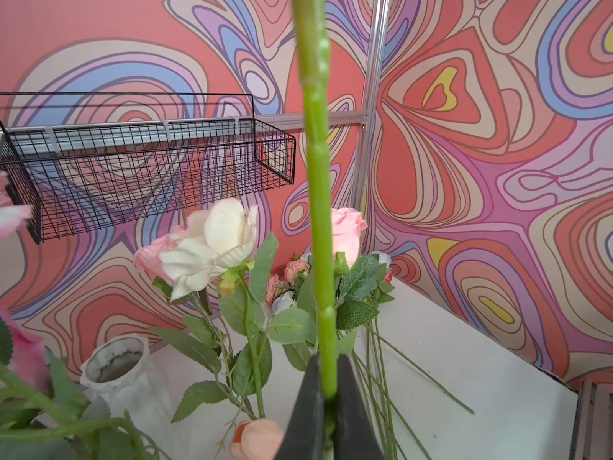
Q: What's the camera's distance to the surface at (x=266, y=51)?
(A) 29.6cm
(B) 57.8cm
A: B
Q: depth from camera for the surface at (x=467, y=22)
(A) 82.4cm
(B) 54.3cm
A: B
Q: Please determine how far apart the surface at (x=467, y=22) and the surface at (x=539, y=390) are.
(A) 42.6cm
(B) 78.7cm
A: B
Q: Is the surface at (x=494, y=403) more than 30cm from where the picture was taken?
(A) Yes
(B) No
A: A
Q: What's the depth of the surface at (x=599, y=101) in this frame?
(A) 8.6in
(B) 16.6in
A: B
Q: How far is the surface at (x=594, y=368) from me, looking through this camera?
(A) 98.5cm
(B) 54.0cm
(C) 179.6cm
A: B
